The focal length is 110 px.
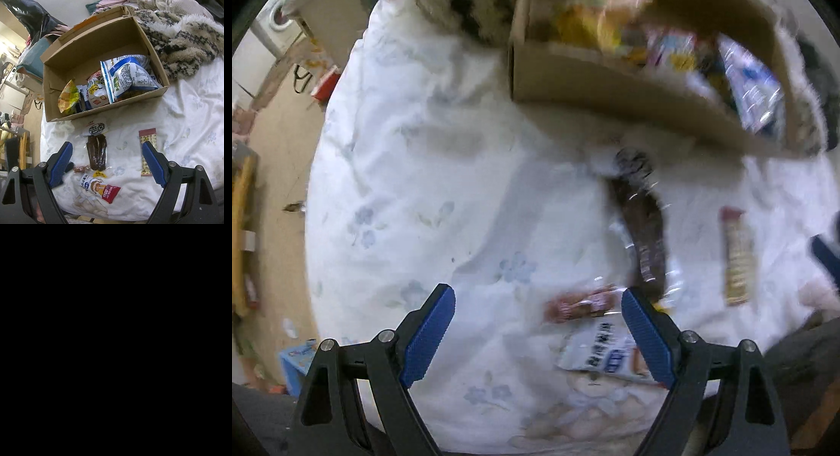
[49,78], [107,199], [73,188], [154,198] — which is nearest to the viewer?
[154,198]

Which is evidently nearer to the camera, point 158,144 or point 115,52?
point 158,144

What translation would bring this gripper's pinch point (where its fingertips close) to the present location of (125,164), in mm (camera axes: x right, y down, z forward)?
(35, 71, 74)

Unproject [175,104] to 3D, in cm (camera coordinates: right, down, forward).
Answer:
(14.1, -1.8, 20.3)

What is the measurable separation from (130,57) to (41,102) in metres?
1.47

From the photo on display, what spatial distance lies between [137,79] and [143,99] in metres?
0.07

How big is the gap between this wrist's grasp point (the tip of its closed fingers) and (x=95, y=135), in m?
0.14

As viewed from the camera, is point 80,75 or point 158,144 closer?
point 158,144

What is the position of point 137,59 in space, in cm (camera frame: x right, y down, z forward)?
(5.0, -10.2, 18.5)

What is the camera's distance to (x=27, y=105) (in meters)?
1.87

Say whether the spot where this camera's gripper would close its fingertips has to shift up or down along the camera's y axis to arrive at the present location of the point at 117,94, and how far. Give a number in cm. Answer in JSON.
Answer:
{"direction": "up", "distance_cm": 6.9}

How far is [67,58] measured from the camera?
26.7cm

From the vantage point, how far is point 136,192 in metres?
0.16

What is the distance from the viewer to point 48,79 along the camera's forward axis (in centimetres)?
26.0

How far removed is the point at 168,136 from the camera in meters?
0.19

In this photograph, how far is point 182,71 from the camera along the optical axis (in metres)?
0.19

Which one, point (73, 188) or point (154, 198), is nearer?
point (154, 198)

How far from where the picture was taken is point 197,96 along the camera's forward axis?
0.19m

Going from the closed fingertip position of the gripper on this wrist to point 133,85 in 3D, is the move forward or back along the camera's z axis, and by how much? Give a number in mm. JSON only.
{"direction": "forward", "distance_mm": 50}

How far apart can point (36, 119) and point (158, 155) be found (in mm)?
1774

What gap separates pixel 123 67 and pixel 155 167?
0.511ft

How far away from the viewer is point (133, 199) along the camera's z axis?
15.9cm

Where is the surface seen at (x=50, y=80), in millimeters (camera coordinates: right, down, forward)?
(-182, -95, 267)

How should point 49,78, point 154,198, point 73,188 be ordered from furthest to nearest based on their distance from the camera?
point 49,78 > point 73,188 > point 154,198

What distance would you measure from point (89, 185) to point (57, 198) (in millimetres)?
162

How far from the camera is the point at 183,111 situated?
18.8 cm

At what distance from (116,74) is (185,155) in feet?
0.66
